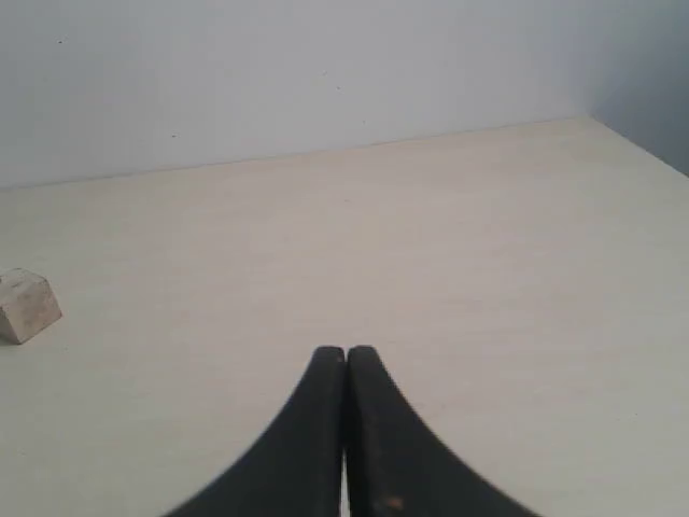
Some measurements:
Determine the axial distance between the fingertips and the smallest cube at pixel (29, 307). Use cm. approximately 27.2 cm
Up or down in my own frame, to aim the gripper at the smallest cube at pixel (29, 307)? down
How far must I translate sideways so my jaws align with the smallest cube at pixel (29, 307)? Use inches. 9.4 in to the left
